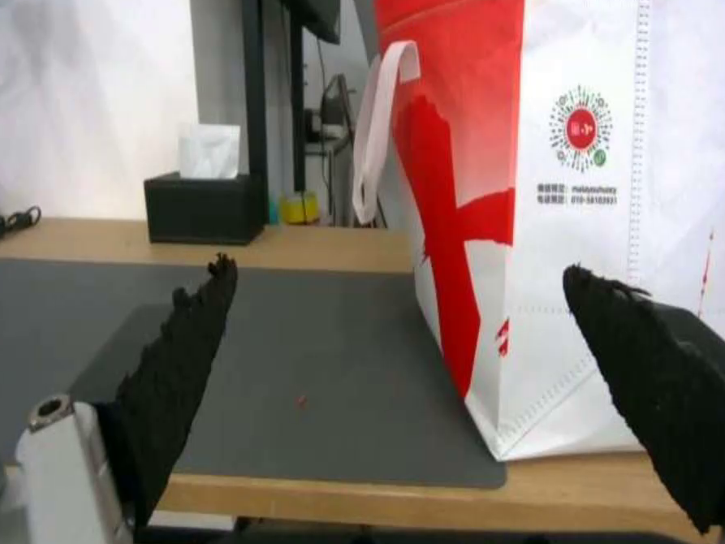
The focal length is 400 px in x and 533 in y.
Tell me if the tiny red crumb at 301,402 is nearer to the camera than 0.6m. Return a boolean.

True

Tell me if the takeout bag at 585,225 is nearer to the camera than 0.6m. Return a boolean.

True

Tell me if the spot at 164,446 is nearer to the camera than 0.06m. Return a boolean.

False

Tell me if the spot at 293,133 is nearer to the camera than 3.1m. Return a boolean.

True

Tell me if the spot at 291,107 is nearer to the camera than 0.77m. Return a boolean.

False

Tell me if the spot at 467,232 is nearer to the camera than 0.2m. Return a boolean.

False

